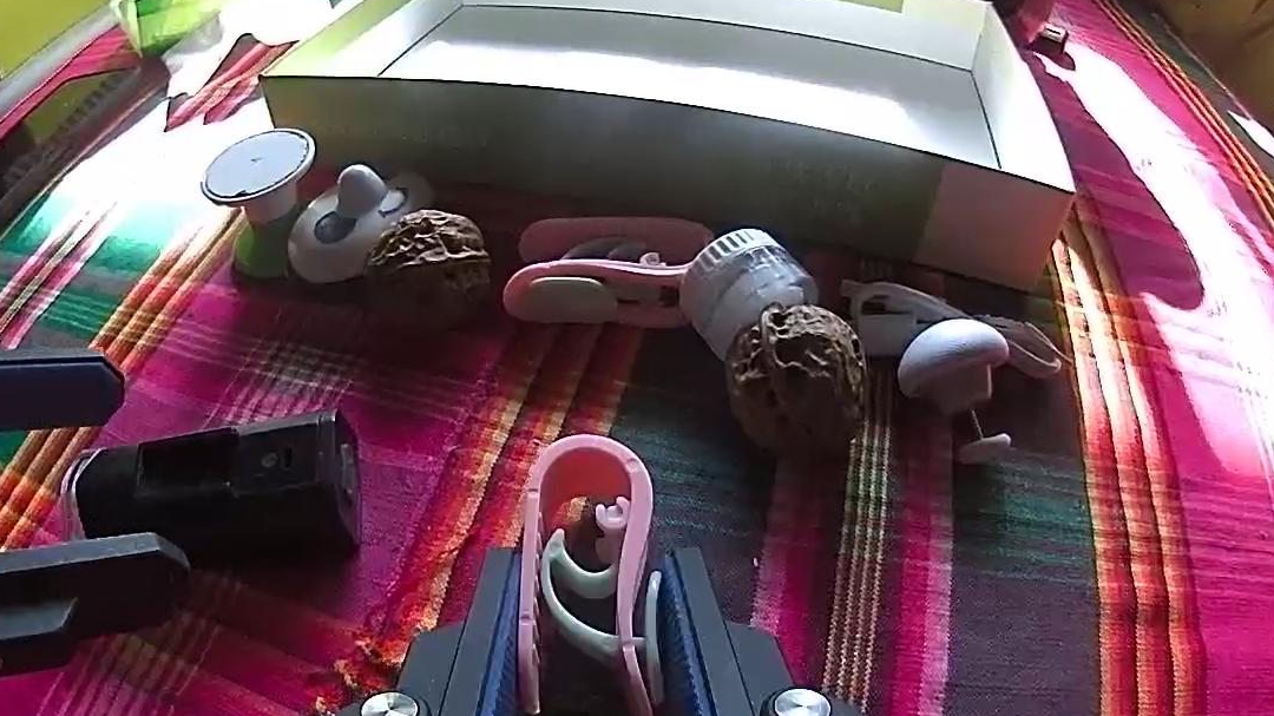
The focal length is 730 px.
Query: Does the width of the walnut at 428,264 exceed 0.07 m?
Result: nope
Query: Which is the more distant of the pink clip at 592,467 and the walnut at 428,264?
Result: I think the walnut.
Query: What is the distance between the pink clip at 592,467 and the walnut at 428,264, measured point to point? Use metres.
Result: The distance is about 0.064 m.
